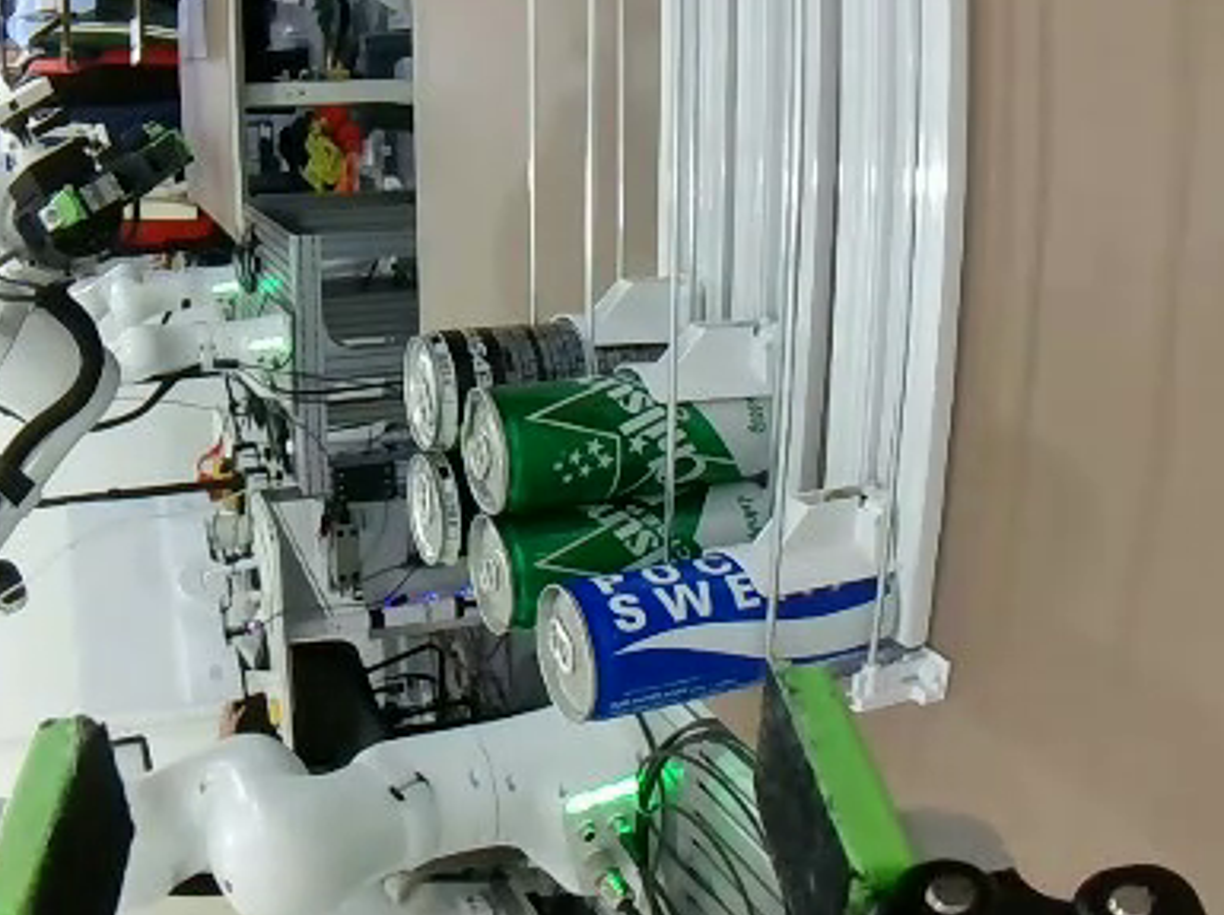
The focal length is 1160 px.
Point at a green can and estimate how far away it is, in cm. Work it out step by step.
Position in the image: (545, 443)
Opposite edges: (610, 377), (624, 497)
Size in the image = sqrt((624 - 610)^2 + (497 - 377)^2) = 121 px
True size: about 5.0 cm
Distance = focal length * true size / size in the image = 1160 * 5.0 / 121 = 47.9 cm
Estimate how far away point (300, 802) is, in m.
0.896
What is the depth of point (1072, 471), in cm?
34.7
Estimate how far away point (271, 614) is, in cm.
265.3
